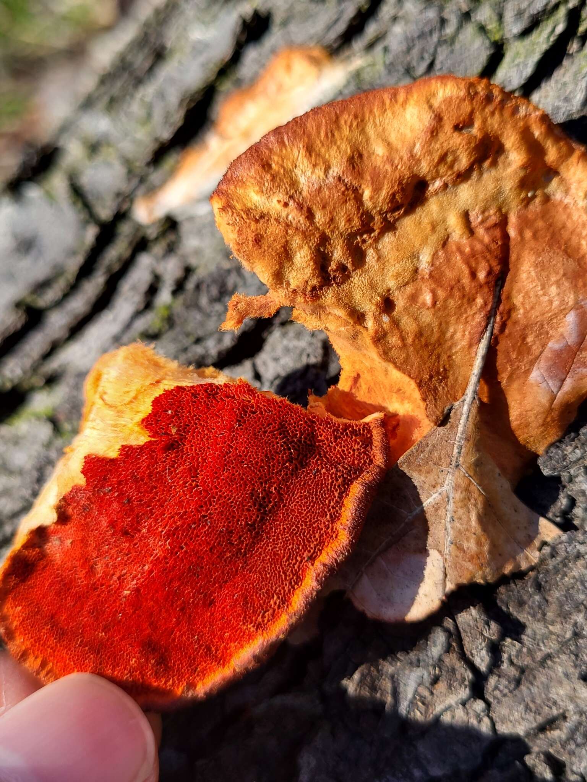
**Question:** Estimate, in the real 3D scene, the distance from the dried brown leaf at (442,519) to the small fungus fragment at (248,123). [inches] Roughly is fine.
**Answer:** 3 inches.

**Question:** Range to the small fungus fragment at (248,123)? [inches] Roughly is fine.
**Answer:** 4 inches.

**Question:** The dried brown leaf at (442,519) — depth? [inches] Roughly is fine.
**Answer:** 4 inches.

